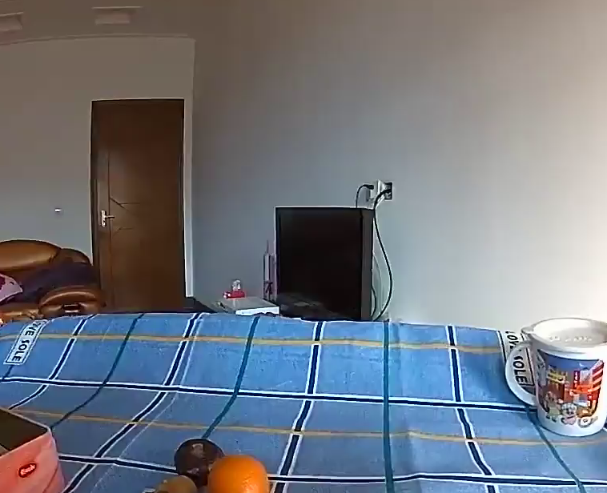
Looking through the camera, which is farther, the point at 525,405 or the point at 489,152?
the point at 489,152

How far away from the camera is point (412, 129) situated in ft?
5.929

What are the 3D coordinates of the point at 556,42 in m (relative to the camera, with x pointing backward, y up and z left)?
(-1.200, 0.637, -0.697)

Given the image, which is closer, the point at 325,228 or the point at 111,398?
the point at 111,398

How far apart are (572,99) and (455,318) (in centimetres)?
82.3

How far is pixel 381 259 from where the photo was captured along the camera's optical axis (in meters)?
1.922

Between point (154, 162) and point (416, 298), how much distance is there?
11.457 feet

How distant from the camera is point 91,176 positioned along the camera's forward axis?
14.076 feet

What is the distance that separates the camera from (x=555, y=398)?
0.407 meters

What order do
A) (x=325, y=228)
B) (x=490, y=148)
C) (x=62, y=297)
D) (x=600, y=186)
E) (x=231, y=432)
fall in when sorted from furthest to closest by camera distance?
(x=62, y=297), (x=325, y=228), (x=490, y=148), (x=600, y=186), (x=231, y=432)

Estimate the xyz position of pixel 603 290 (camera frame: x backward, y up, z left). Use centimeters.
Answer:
(-110.0, -6.6, -76.6)

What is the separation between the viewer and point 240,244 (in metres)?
3.484

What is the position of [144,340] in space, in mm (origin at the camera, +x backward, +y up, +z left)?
(-569, -108, 193)

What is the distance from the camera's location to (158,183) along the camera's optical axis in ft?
15.133

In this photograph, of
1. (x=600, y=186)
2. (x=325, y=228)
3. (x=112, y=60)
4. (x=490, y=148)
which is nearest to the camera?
(x=600, y=186)

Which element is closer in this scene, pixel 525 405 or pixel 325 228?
pixel 525 405

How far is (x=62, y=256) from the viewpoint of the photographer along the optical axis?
3.713 meters

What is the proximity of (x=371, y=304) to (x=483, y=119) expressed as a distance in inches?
31.02

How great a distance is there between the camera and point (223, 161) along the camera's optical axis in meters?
3.786

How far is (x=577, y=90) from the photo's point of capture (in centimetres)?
115.6

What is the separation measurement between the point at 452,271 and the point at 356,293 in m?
0.382

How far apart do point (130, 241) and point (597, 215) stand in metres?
4.128

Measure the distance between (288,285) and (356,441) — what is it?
195.8 cm
